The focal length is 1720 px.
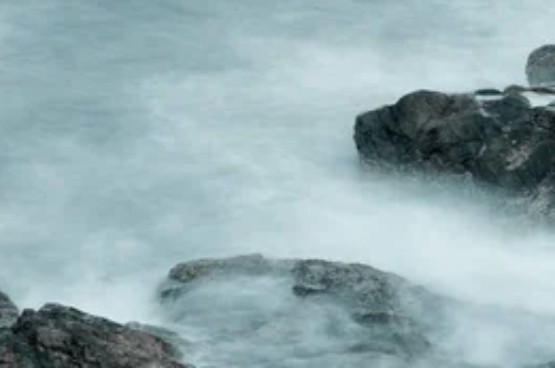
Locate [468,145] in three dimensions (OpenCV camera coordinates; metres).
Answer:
(1.58, -0.32, 14.16)

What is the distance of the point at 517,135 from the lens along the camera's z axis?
45.9ft

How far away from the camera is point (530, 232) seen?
44.3ft

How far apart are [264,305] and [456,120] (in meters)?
3.31

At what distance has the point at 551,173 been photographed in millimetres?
13797

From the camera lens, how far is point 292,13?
2079 cm

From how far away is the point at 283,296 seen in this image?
38.9 ft

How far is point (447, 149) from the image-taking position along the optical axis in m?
14.3

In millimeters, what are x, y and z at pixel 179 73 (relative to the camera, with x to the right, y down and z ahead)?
(-1042, -1179, 18444)

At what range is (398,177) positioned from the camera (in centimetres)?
1471

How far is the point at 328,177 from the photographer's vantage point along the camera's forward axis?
50.2ft

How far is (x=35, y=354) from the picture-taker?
33.5 feet

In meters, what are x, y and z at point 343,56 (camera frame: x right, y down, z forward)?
(0.73, -1.42, 19.15)

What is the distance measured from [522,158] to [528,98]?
84cm

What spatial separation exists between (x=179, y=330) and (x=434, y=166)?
361 cm
